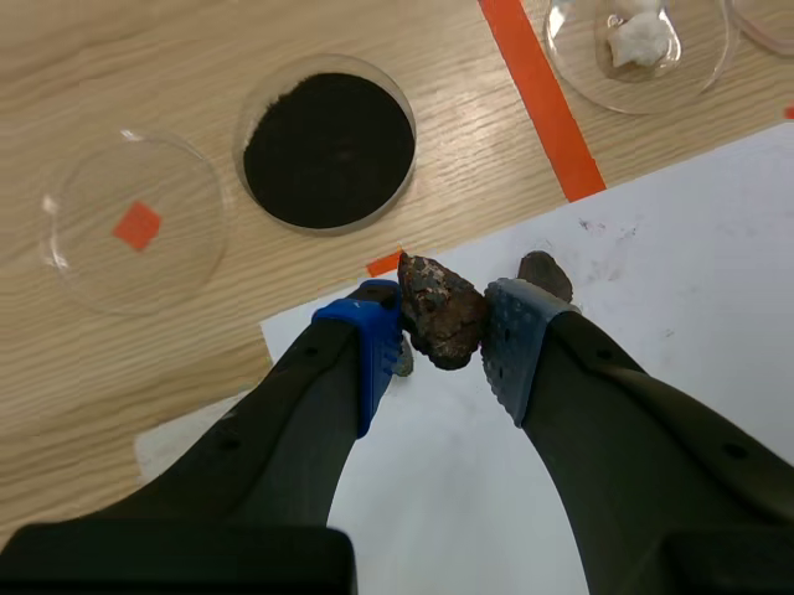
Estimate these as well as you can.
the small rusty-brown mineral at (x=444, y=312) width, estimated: 27 mm.
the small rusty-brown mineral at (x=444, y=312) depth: 137 mm.
